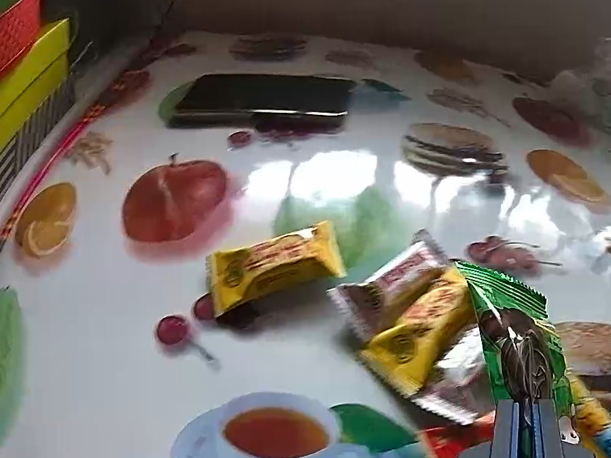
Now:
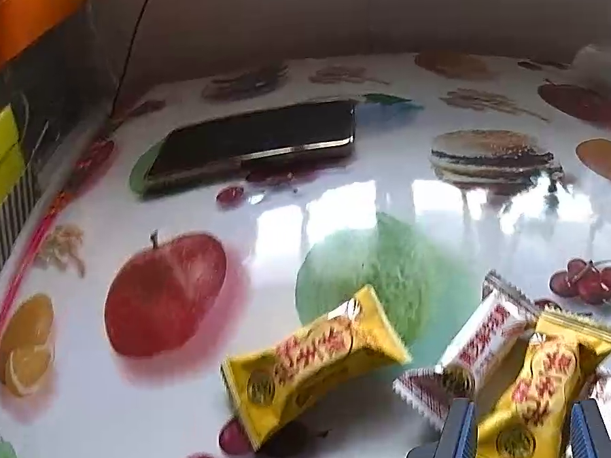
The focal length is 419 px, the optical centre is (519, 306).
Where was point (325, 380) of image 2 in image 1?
[281, 275]
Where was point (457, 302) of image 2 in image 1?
[390, 245]
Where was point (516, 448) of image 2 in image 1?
[403, 352]
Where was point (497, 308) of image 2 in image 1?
[418, 253]
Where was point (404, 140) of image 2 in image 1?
[386, 122]
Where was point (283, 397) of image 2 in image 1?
[247, 281]
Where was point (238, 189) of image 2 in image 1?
[247, 135]
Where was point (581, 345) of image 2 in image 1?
[470, 289]
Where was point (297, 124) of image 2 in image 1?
[303, 92]
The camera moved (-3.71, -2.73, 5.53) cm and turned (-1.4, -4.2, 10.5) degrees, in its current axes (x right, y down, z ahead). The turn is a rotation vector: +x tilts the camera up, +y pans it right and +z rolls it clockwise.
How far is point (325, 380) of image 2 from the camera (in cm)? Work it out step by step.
Same point in image 1: (281, 275)
Lens distortion: too large to triangulate
Depth ≈ 14.7 cm
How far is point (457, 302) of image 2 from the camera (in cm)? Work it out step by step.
Same point in image 1: (390, 245)
Lens distortion: small
Corrected for the turn = (390, 245) rotated by (1.4, 4.2, -10.5) degrees = (413, 257)
Shift in y = 257 - 302 = -45 px
Pixels from centre = 257 - 306 = -49 px
Depth = (focal length · move down - pixels from centre · move ahead) / shift = (419 · (-2.73) - (-49) · 5.53) / (-45) = (-1143.87 - (-270.97)) / (-45) = -872.9 / (-45) = 19.4 cm
